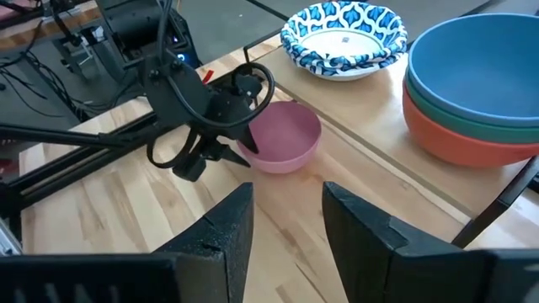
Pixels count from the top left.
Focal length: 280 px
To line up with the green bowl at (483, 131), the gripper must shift right.
